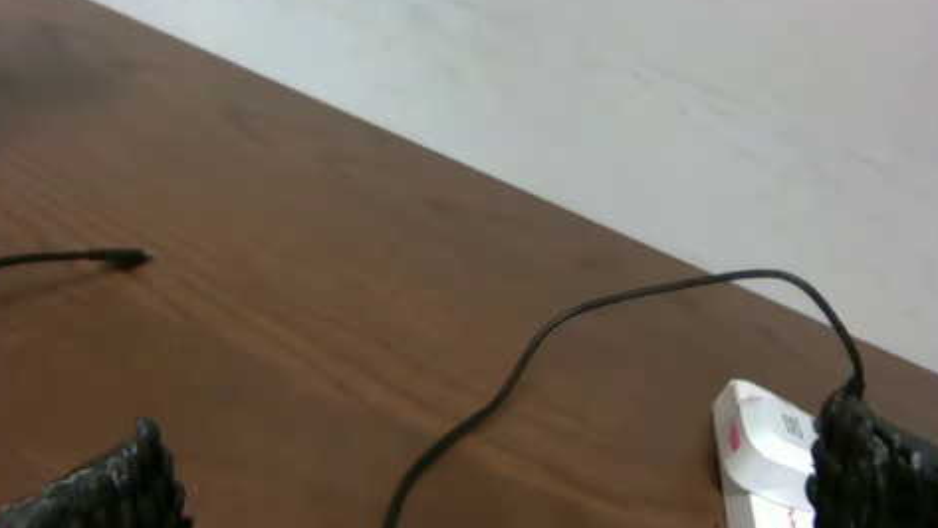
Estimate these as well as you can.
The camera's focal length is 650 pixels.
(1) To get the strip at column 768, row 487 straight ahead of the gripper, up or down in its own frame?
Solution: The gripper should go down.
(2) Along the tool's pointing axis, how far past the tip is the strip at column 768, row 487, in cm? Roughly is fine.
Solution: 18 cm more.
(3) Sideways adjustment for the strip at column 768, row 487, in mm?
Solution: Estimate: 146 mm right.
